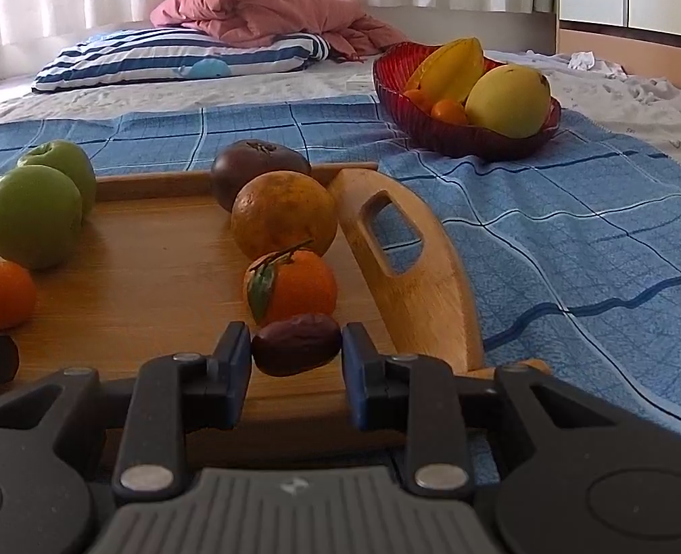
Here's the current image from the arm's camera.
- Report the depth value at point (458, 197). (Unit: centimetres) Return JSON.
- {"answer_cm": 35.2}
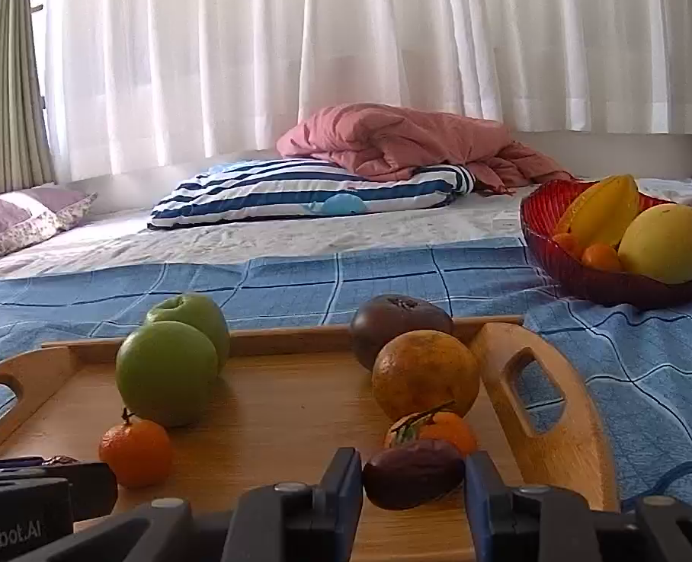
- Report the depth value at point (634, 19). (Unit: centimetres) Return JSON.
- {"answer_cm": 154.7}
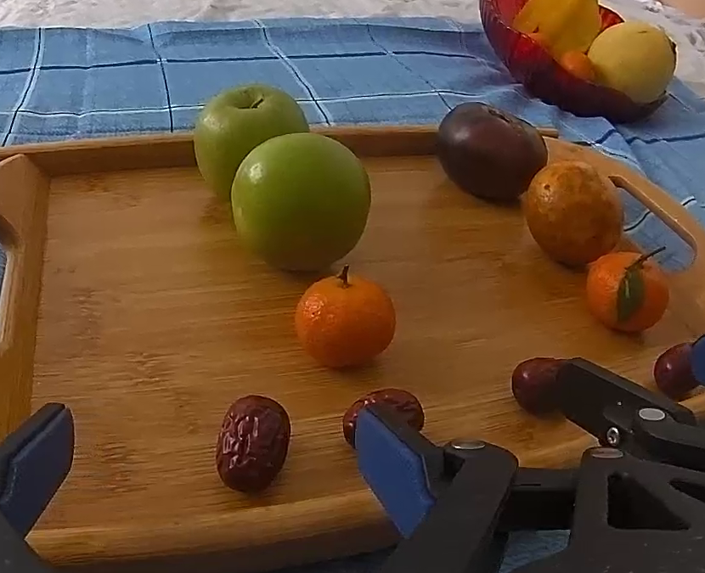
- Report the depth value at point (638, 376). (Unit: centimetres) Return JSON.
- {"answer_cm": 25.8}
